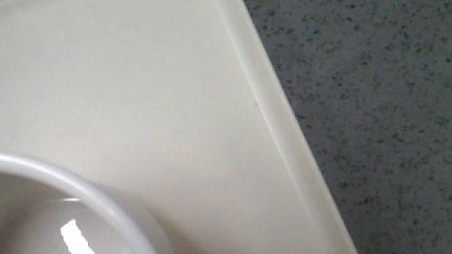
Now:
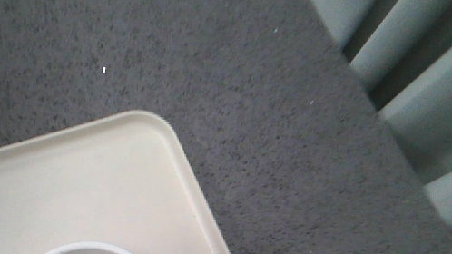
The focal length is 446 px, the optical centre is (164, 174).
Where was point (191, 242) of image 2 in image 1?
[249, 149]
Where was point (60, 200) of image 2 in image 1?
[29, 81]
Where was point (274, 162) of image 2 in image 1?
[408, 4]
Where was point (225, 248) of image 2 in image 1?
[310, 159]
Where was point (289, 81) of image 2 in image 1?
out of view
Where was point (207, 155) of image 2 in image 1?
out of view
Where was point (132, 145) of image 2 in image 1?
out of view
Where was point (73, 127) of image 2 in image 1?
out of view
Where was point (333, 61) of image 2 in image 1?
out of view
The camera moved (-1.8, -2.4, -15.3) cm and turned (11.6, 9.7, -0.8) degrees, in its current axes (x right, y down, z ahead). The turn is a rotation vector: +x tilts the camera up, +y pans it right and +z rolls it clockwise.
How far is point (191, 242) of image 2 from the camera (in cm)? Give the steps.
Same point in image 1: (249, 149)
Lens distortion: small
Corrected for the turn = (249, 149) rotated by (-11.6, -9.7, 0.8) degrees = (172, 240)
Shift in x = 172 - 191 = -19 px
Pixels from centre = 172 - 164 = 8 px
Depth = (focal length × move right - pixels from centre × move ahead) / shift = (446 × (-1.8) - 8 × (-15.3)) / (-19) = (-802.8 - (-122.4)) / (-19) = -680.4 / (-19) = 35.8 cm
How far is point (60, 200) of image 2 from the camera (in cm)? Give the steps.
Same point in image 1: (29, 81)
Lens distortion: small
Corrected for the turn = (29, 81) rotated by (-11.6, -9.7, 0.8) degrees = (-54, 167)
Shift in x = -54 - 60 = -114 px
Pixels from centre = -54 - 164 = -218 px
Depth = (focal length × move right - pixels from centre × move ahead) / shift = (446 × (-1.8) - (-218) × (-15.3)) / (-114) = (-802.8 - 3335.4) / (-114) = -4138.2 / (-114) = 36.3 cm
